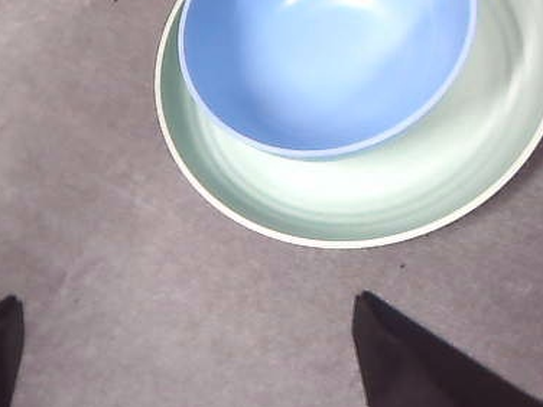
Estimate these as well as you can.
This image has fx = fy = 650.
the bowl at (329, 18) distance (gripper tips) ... 28.3 cm
